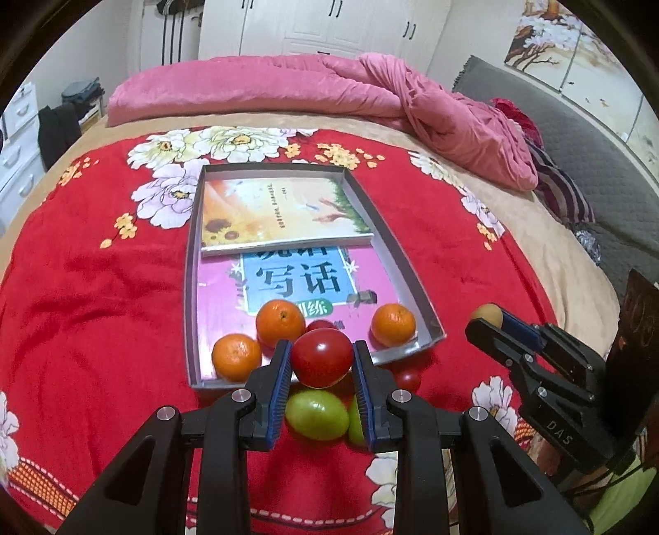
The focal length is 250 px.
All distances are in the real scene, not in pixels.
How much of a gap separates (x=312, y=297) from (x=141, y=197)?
0.910 feet

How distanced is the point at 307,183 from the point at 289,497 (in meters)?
0.38

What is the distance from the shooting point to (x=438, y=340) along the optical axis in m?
0.22

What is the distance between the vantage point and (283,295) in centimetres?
24.5

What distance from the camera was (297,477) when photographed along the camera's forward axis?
155 mm

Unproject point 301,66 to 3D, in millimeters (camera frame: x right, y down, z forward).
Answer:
(-101, -918, 789)

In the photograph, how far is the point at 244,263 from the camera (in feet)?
0.84

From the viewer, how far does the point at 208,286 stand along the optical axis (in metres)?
0.23

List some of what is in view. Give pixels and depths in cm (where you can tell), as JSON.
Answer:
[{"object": "red tomato", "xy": [321, 359], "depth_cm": 10.3}, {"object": "red flowered blanket", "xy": [82, 288]}, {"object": "pink quilt", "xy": [370, 95], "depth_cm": 61.8}, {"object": "grey tray", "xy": [412, 271], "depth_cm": 26.7}, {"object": "small tomato", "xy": [321, 325]}]

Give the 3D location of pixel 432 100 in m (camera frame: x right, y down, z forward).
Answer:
(0.291, -0.492, 0.512)

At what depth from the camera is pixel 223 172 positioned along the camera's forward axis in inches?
12.63

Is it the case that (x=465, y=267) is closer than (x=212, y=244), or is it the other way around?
(x=212, y=244)

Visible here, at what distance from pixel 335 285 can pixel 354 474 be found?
18.6 cm

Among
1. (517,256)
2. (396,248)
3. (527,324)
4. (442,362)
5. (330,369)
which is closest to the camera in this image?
(330,369)

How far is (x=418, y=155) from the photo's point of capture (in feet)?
1.72

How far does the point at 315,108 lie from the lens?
1.976 feet

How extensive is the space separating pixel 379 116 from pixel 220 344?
817 mm

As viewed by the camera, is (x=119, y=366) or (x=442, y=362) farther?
(x=442, y=362)
